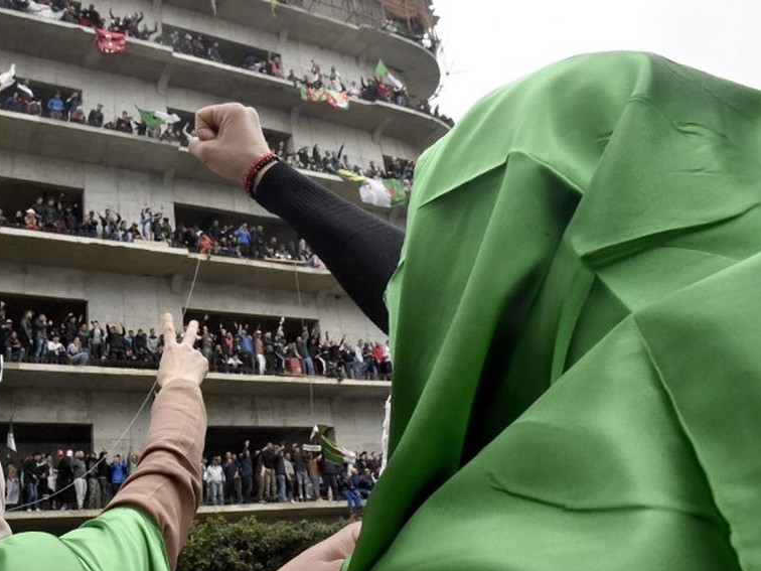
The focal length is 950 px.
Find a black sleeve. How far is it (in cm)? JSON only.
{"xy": [337, 236], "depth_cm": 124.9}
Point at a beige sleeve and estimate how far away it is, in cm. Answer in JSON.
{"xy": [170, 464], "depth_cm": 142.7}
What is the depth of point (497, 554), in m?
0.635
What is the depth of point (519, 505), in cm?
65.0
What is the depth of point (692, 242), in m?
0.713
